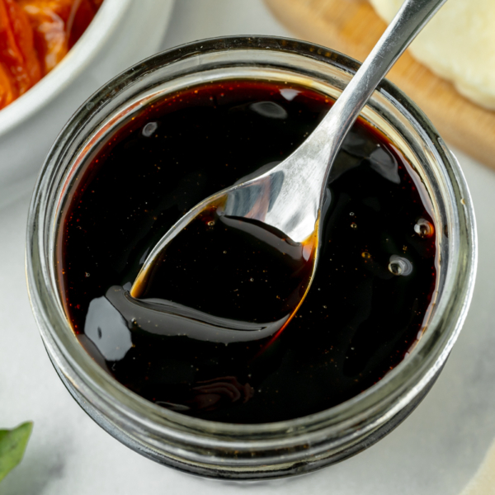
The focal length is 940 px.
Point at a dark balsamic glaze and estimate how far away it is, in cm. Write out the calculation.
Location: (245, 262)
Opposite edges: (60, 226), (430, 295)
Size in the image = √((430 − 60)² + (295 − 226)²) = 376 px
Actual size ≈ 6.5 cm
Distance from the camera = focal length × actual size ÷ size in the image = 940 × 6.5 ÷ 376 = 16.2 cm
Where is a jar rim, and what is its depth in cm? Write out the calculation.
Location: (253, 432)
Opposite edges: (25, 254), (471, 294)
Size in the image = √((471 − 25)² + (294 − 254)²) = 448 px
Actual size ≈ 7.2 cm
Distance from the camera = focal length × actual size ÷ size in the image = 940 × 7.2 ÷ 448 = 15.1 cm
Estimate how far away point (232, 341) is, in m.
0.157
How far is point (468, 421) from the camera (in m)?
0.193
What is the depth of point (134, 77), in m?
0.169
